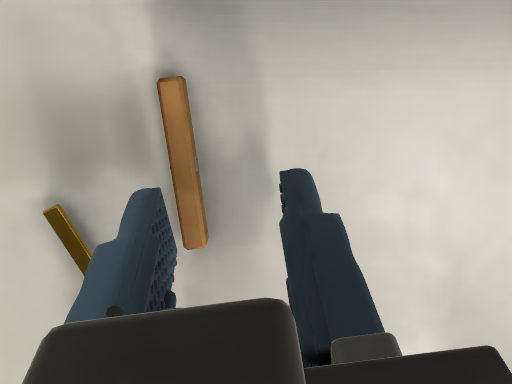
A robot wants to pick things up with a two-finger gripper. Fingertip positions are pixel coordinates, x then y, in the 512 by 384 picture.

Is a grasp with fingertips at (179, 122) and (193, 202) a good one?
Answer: No

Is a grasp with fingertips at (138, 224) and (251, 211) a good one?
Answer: Yes

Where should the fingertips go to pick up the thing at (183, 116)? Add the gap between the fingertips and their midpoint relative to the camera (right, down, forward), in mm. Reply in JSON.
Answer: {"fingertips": [[147, 167], [225, 159]], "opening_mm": 33, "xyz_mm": [-30, -12, 190]}

